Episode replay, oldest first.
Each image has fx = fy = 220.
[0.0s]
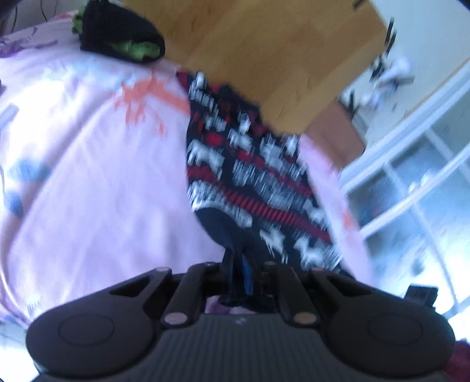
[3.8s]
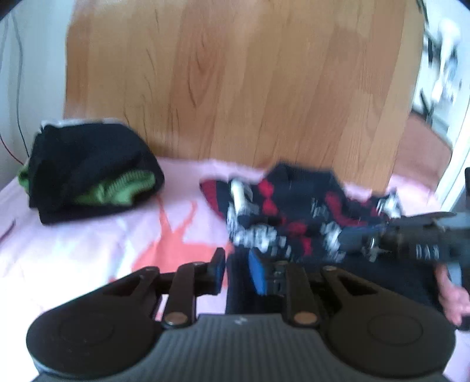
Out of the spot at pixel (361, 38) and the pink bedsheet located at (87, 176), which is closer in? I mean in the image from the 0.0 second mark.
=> pink bedsheet located at (87, 176)
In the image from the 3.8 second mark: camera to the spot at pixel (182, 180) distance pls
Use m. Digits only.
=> 0.334
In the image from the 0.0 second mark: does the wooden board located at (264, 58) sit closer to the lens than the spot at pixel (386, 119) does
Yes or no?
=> Yes.
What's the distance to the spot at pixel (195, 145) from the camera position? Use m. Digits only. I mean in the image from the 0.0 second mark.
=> 0.285
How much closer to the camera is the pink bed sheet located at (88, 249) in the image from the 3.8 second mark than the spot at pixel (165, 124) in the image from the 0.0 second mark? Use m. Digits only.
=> 0.091
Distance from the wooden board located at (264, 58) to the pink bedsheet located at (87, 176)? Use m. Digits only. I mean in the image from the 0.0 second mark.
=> 0.551
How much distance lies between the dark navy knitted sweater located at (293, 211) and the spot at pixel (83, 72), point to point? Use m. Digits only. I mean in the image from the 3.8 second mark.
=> 0.434
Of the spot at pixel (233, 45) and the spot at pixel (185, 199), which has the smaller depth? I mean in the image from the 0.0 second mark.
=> spot at pixel (185, 199)
